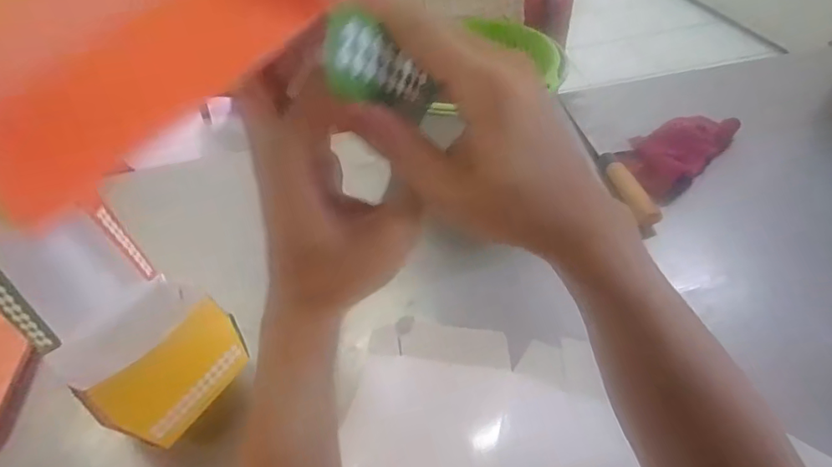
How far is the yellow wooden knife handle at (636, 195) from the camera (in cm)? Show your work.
Edge pixels: (610, 162), (655, 226)
Actual size ≈ 9.6 cm
Apparent size = √((655 − 610)² + (226 − 162)²) = 78 px
Focal length ≈ 500 px
Depth = focal length × actual size ÷ apparent size = 500 × 9.6 ÷ 78 = 61.5 cm
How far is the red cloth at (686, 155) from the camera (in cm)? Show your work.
Edge pixels: (649, 195), (736, 118)
Actual size ≈ 15.4 cm
Apparent size = √((736 − 649)² + (195 − 118)²) = 116 px
Depth = focal length × actual size ÷ apparent size = 500 × 15.4 ÷ 116 = 66.4 cm
